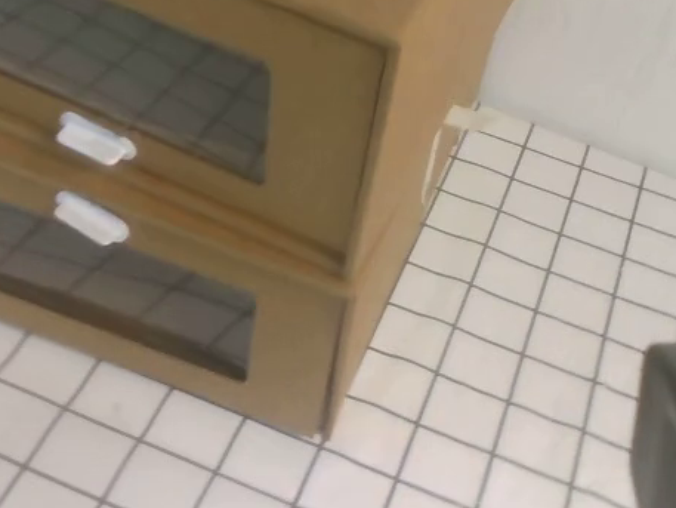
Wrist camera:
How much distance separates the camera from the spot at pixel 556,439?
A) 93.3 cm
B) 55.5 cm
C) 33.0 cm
B)
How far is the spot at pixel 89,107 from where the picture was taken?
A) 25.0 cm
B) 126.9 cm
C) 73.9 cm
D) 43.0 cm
D)
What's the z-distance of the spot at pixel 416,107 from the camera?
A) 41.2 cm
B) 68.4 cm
A)
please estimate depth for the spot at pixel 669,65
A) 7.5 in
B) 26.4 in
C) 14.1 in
B)
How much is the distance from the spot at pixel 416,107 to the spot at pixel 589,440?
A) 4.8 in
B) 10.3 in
B)
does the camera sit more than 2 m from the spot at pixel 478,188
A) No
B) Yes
A)
